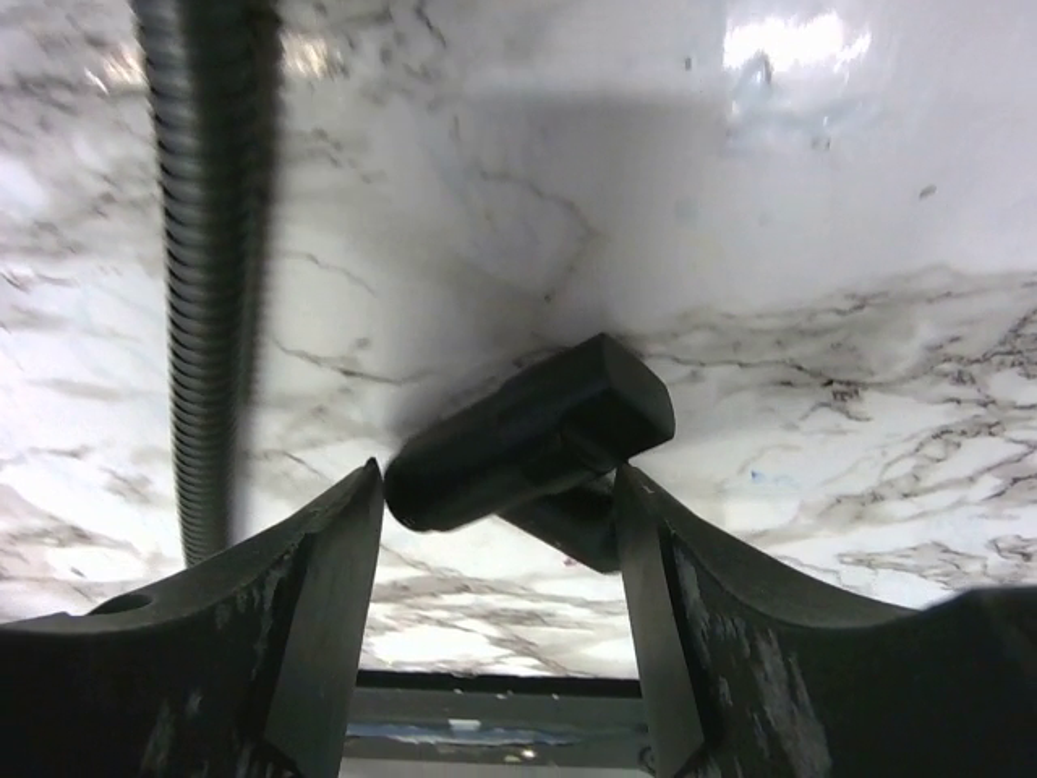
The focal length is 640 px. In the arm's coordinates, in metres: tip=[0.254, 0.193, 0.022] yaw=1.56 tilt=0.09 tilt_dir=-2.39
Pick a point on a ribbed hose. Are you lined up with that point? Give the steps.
Ribbed hose: at (200, 55)
Where the gripper would land: (496, 476)
Offset right in the picture ≈ -0.036 m
Offset up in the picture ≈ 0.093 m
Picture right, in the arm's axes = (cos(yaw), sin(yaw)) = (cos(1.56), sin(1.56)) = (0.011, 1.000)
Picture up, in the arm's axes = (-sin(yaw), cos(yaw)) = (-1.000, 0.011)
Move = offset right * picture right + offset up * picture up = -0.036 * (0.011, 1.000) + 0.093 * (-1.000, 0.011) = (-0.093, -0.035) m
Goal = tip + move = (0.254, 0.193) + (-0.093, -0.035) = (0.161, 0.158) m
Length of the move = sqrt((-0.093)^2 + (-0.035)^2) = 0.099 m
Lined up (within 0.02 m)? 0.099 >= 0.02, so no
